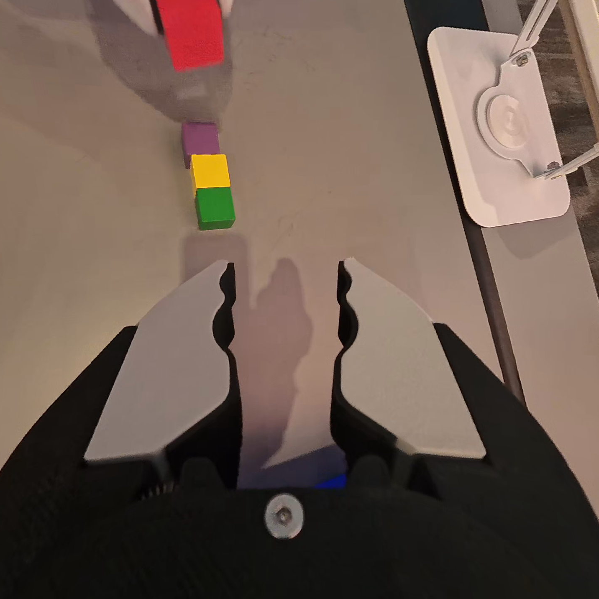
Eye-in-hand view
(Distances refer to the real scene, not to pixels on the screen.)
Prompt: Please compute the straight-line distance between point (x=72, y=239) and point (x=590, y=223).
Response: about 2025 millimeters

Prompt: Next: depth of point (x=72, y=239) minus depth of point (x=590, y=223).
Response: about -1341 millimeters

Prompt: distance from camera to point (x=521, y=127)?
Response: about 376 millimeters

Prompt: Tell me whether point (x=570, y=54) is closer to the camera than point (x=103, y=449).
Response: no

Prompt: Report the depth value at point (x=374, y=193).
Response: about 317 millimeters

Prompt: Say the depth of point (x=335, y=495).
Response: about 55 millimeters

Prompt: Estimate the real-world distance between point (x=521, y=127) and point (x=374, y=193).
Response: about 210 millimeters

